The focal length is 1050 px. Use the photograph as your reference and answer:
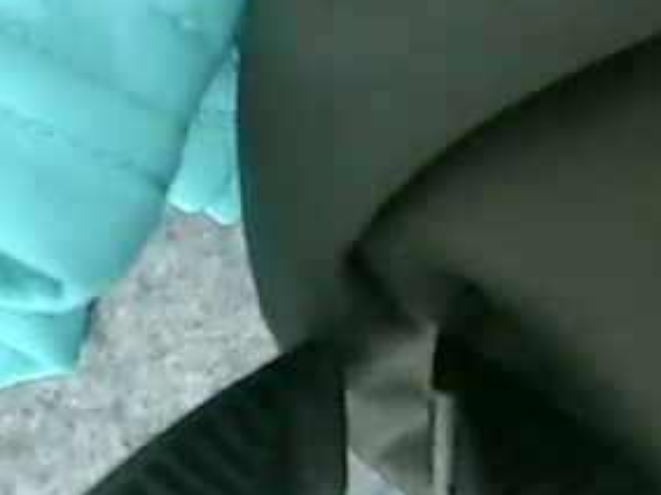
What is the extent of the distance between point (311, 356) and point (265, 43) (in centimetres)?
4.1

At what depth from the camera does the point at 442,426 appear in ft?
0.41

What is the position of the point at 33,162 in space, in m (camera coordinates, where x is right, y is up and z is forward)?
(-0.027, 0.008, 0.097)

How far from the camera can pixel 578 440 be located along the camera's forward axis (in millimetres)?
110

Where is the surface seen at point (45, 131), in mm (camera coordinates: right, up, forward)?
(-26, 11, 98)

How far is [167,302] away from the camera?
170mm

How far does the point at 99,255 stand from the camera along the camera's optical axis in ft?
0.33

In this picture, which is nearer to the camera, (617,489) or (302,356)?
(617,489)

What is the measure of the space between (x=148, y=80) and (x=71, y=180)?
1.2cm

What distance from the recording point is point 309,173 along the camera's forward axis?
12.0 centimetres

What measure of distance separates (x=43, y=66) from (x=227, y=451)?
0.04 metres

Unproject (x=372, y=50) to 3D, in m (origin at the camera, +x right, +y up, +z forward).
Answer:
(0.004, 0.020, 0.107)

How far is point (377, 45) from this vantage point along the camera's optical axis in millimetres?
107

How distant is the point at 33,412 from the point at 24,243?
0.09m

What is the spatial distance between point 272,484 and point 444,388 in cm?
2.5

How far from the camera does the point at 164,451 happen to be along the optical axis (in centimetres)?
11.1

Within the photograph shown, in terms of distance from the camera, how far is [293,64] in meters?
0.11

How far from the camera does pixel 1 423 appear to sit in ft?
0.59
